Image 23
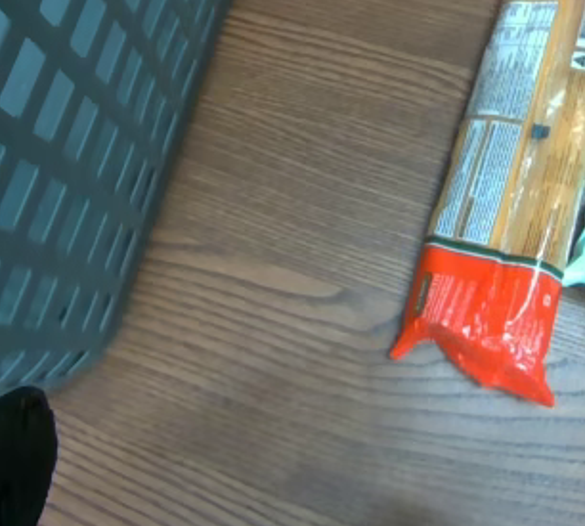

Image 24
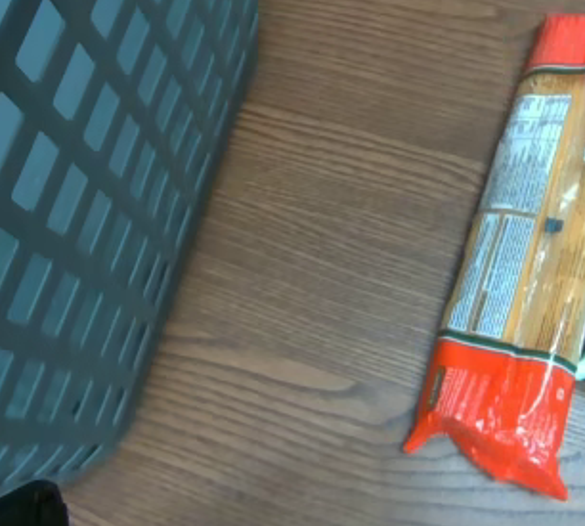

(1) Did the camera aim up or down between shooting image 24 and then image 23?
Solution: Down
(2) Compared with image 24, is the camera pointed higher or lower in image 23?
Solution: Lower
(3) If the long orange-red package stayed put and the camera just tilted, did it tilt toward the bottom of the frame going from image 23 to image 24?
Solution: No
